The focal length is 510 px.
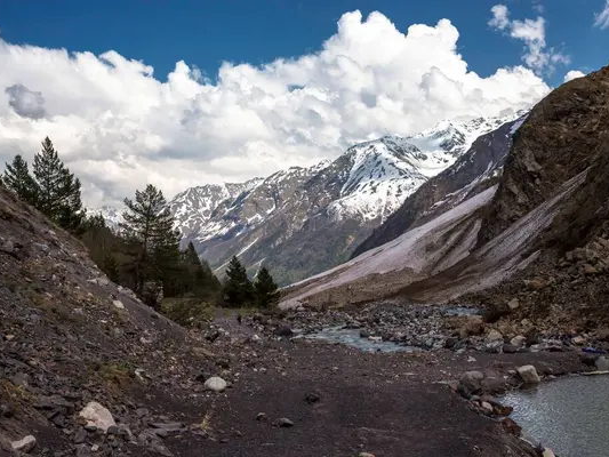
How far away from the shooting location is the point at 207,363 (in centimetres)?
1793

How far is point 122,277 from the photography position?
57.2 metres

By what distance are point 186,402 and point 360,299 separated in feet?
215

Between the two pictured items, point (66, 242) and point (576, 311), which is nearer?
point (66, 242)

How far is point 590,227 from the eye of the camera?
42.9 metres

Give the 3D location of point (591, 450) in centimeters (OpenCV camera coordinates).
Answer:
(705, 547, 1266)

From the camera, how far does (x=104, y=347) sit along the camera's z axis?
14.5m

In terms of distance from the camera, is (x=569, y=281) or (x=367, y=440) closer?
(x=367, y=440)

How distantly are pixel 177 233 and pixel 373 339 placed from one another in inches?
1236

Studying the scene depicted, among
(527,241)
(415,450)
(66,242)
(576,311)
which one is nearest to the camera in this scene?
(415,450)

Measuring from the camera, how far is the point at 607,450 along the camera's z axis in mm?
12593

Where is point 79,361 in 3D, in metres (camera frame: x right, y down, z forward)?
(-5.42, 3.21, 12.25)

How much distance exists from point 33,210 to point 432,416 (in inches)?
857

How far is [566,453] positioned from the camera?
12.6 m

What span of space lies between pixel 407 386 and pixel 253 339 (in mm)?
12518

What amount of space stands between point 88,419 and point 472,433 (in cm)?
878

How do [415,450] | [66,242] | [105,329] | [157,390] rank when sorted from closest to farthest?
[415,450], [157,390], [105,329], [66,242]

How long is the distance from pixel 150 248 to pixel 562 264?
39.6 metres

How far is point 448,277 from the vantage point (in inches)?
2805

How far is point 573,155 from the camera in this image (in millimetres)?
74932

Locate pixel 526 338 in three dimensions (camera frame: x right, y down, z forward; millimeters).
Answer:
(11485, 5718, 26645)

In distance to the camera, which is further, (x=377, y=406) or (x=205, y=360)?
(x=205, y=360)

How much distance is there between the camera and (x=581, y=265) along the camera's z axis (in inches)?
1220
